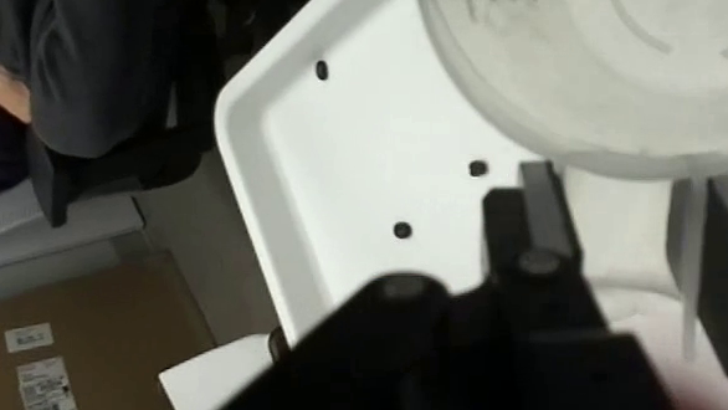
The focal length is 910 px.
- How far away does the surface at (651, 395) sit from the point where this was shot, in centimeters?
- approx. 9.5 centimeters
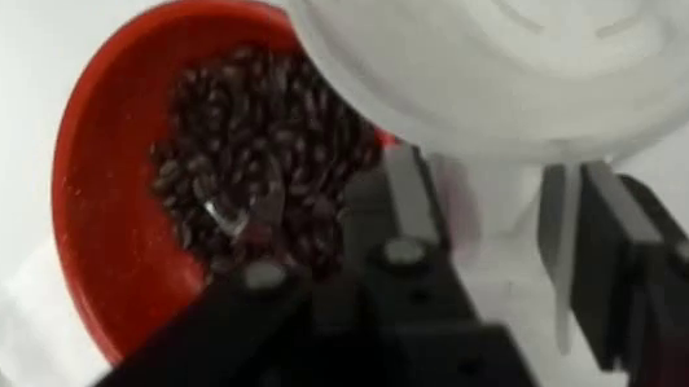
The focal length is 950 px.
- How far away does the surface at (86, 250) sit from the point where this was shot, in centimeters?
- approx. 40.1 centimeters
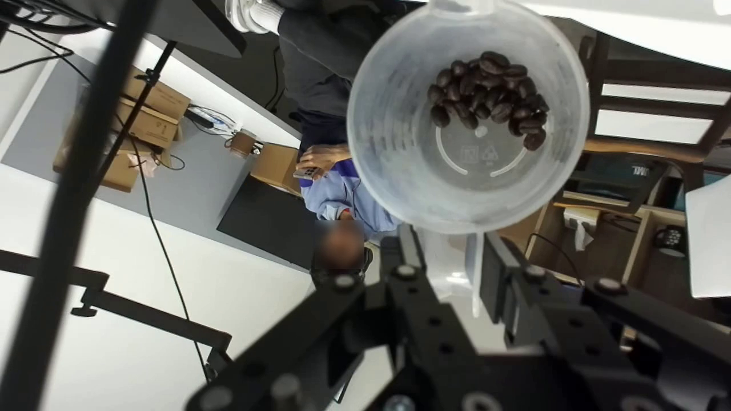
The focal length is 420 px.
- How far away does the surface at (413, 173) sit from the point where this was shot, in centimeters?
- approx. 17.9 centimeters
